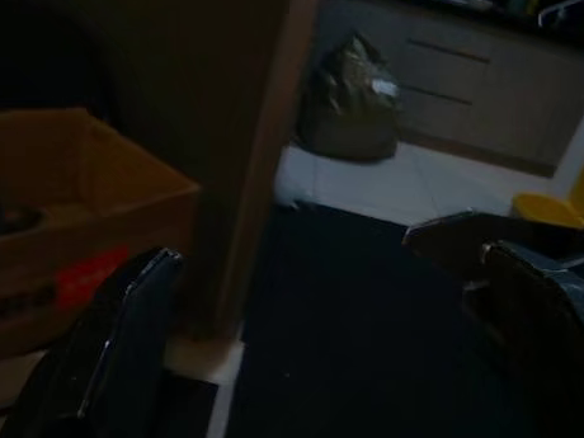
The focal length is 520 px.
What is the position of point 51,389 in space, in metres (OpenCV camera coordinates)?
(-0.033, 0.023, 0.071)

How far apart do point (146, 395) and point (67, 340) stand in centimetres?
1.6

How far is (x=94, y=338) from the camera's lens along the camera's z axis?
3.08 inches

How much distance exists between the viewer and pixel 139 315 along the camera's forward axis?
86mm

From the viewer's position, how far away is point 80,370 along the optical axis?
0.073 meters

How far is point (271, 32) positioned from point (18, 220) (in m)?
0.518

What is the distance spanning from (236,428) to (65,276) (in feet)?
1.818

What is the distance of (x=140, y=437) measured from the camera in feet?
0.284

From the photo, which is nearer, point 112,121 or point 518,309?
point 518,309

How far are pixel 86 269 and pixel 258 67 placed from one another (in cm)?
47.9

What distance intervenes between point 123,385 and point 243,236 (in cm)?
101.2

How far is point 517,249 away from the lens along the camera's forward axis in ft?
0.348

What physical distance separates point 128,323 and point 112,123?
0.953 m

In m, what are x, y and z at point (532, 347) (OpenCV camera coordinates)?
(0.042, 0.022, 0.091)

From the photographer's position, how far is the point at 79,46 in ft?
2.785

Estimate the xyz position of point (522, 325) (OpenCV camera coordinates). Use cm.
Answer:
(4.2, 1.9, 9.5)

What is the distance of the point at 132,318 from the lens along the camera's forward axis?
84mm

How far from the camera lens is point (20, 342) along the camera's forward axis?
0.618 meters

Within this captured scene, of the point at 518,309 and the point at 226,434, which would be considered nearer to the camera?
the point at 518,309

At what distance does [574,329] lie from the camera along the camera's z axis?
0.262 ft
